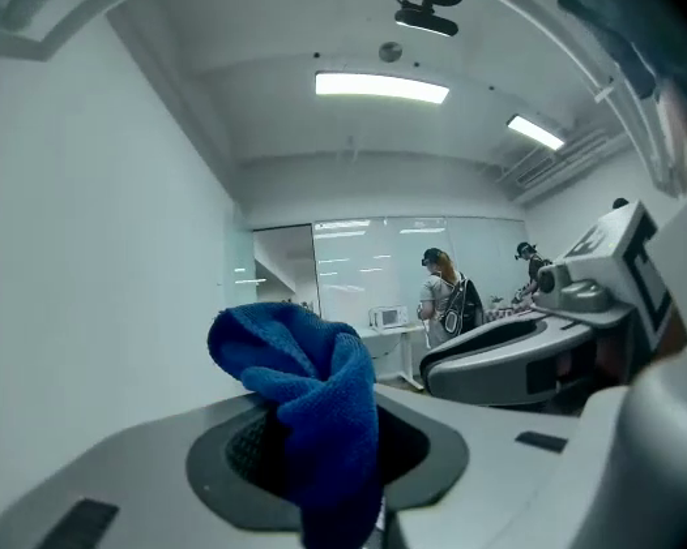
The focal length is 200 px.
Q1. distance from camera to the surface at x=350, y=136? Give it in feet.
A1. 7.7 feet

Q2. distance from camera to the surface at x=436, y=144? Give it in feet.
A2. 8.3 feet

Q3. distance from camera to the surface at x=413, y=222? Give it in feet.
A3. 9.4 feet

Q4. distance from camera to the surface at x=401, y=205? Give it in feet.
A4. 9.3 feet

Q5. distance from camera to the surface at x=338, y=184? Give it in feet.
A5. 8.8 feet

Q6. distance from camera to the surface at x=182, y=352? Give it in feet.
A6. 3.2 feet

